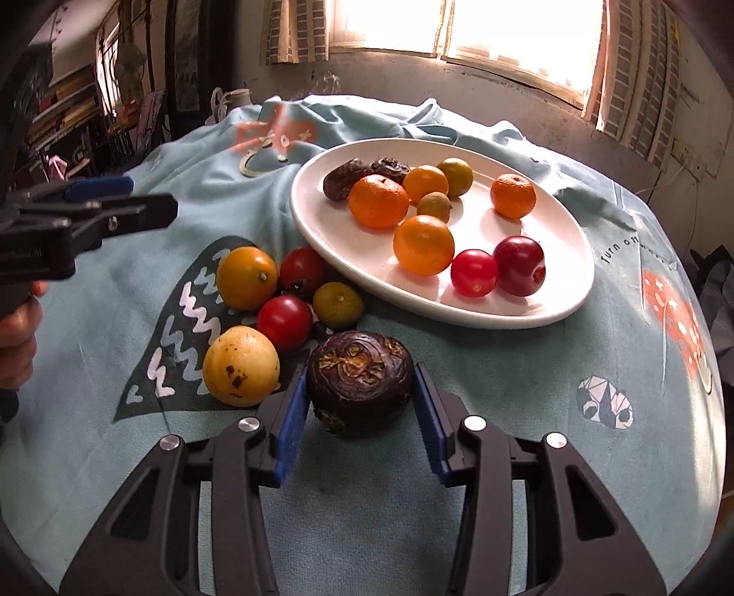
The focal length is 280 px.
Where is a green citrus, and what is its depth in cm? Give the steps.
Pixel: (338, 305)
Edges: (319, 288), (355, 323)
Apparent size = √((355 − 319)² + (323 − 288)²) = 50 px
Actual size ≈ 2.7 cm
Distance = focal length × actual size ÷ apparent size = 280 × 2.7 ÷ 50 = 15.1 cm
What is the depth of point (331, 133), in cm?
31.3
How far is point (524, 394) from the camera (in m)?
0.131
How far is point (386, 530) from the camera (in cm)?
8.8
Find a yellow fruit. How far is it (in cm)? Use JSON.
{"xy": [241, 372], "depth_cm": 10.7}
